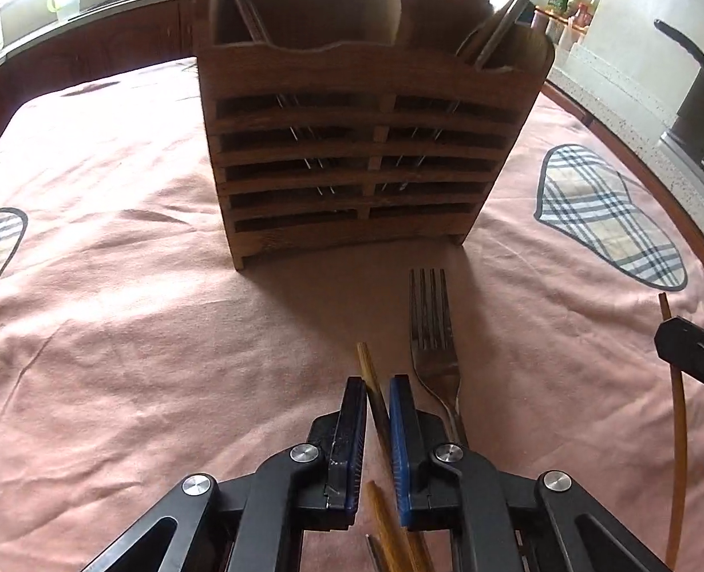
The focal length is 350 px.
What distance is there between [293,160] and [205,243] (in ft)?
0.27

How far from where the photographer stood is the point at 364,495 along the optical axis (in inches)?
4.84

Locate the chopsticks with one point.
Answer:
(374, 395)

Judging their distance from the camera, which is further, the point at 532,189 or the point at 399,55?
the point at 532,189

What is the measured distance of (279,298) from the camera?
0.17m

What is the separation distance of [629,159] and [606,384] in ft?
1.29

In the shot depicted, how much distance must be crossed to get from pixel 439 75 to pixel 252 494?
14.9cm

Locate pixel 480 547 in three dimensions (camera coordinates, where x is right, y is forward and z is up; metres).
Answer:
(0.022, 0.048, -0.047)

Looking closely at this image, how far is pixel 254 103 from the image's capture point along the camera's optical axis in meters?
0.11

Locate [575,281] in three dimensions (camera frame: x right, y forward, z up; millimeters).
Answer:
(152, 207, 4)

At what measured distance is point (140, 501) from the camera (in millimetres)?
104

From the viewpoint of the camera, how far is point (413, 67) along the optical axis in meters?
0.11

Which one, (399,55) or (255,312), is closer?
(399,55)

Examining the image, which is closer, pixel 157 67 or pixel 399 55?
pixel 399 55

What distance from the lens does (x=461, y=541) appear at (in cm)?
5.4

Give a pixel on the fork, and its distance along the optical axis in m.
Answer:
(433, 332), 0.169 m

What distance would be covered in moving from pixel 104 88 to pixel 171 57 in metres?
0.84

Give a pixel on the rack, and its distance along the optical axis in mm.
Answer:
(355, 149), 141 mm

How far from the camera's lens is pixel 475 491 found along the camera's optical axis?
0.206 feet

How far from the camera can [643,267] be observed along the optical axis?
0.23 meters
